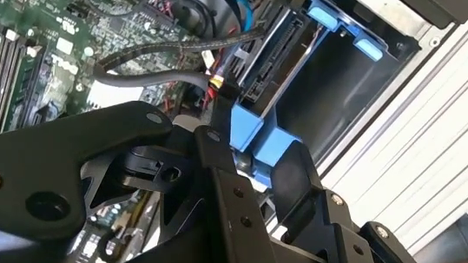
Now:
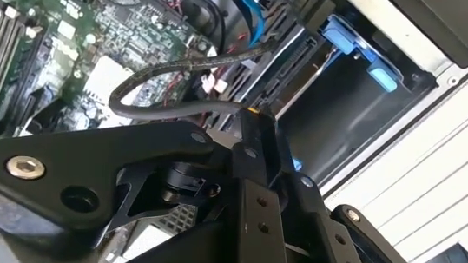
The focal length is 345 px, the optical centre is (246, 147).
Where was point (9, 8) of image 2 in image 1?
[8, 31]
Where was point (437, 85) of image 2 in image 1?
[420, 48]
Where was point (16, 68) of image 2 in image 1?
[21, 87]
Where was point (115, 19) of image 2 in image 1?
[110, 30]
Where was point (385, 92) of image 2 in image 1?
[373, 63]
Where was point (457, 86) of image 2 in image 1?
[438, 46]
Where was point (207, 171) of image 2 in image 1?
moved
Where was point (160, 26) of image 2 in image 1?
[153, 31]
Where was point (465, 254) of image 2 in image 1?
out of view
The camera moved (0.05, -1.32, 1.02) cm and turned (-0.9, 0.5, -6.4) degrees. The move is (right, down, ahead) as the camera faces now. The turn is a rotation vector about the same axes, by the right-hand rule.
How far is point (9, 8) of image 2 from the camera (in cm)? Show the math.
Same point in image 1: (8, 31)
Lens distortion: small
Without the rotation = (8, 31) rotated by (0.9, -0.5, 6.4) degrees = (17, -2)
Disparity in y = -2 - 8 = -10 px
Pixels from centre = -2 - 147 = -149 px
Depth = (focal length * move down - pixels from centre * move ahead) / disparity = (345 * (-1.32) - (-149) * 1.02) / (-10) = (-455.4 - (-151.98)) / (-10) = -303.42 / (-10) = 30.3 cm
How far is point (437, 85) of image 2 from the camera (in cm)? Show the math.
Same point in image 1: (420, 48)
Lens distortion: small
Without the rotation = (420, 48) rotated by (0.9, -0.5, 6.4) degrees = (427, 62)
Disparity in y = 62 - 85 = -23 px
Pixels from centre = 62 - 147 = -85 px
Depth = (focal length * move down - pixels from centre * move ahead) / disparity = (345 * (-1.32) - (-85) * 1.02) / (-23) = (-455.4 - (-86.7)) / (-23) = -368.7 / (-23) = 16.0 cm
